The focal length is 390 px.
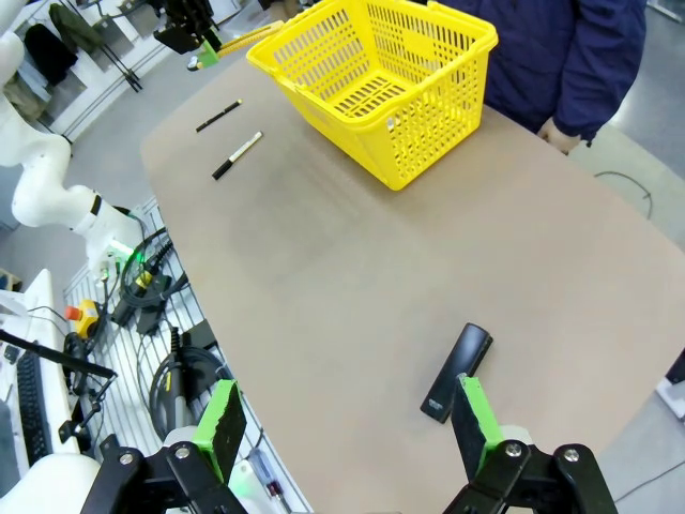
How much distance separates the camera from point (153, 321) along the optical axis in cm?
82.6

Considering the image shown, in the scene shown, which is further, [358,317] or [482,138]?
[482,138]

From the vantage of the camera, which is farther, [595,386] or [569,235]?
[569,235]

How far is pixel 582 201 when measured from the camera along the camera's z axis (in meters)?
0.475

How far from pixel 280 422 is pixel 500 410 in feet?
0.919

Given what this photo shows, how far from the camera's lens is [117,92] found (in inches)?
140.91

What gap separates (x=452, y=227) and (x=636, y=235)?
0.890ft

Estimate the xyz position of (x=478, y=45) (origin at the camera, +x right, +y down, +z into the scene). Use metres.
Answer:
(0.171, -0.278, 0.411)

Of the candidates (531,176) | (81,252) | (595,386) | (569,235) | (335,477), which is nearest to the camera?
(595,386)

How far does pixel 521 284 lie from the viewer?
0.462 meters

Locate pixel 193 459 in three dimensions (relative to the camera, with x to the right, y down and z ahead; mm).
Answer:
(-39, 50, 88)

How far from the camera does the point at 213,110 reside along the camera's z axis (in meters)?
0.890

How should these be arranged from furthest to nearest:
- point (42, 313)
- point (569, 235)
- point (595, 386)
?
point (42, 313), point (569, 235), point (595, 386)

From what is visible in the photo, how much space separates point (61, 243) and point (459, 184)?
3.371 metres

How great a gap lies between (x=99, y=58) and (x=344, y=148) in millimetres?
4182

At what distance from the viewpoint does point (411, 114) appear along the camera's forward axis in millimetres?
451

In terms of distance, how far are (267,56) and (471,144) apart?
381 millimetres

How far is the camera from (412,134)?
48.4 centimetres

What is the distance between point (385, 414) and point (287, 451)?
0.139 m

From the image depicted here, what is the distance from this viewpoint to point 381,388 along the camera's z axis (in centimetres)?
46.6

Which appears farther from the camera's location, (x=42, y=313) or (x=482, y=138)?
(x=42, y=313)

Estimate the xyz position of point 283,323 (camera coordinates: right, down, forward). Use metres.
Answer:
(-0.086, 0.081, 0.553)

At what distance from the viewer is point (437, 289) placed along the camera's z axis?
0.498 meters
